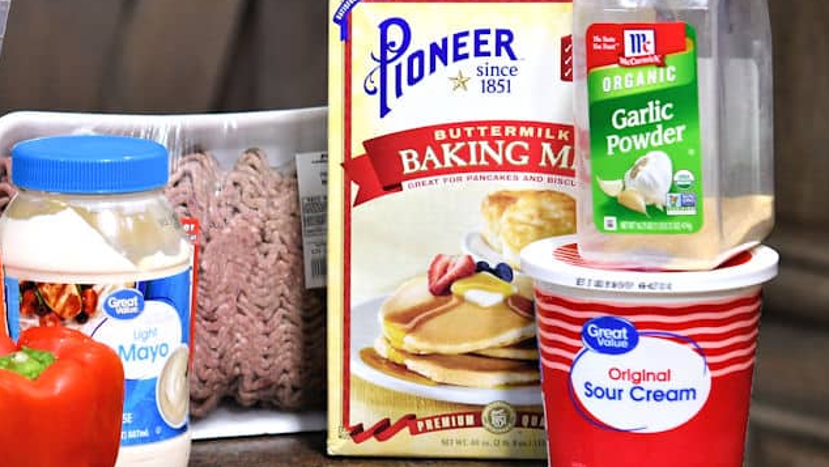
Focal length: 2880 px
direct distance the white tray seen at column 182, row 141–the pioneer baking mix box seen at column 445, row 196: 0.13 meters
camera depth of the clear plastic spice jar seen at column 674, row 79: 1.21 meters
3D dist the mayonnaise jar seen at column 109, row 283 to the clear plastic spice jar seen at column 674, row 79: 0.25 meters
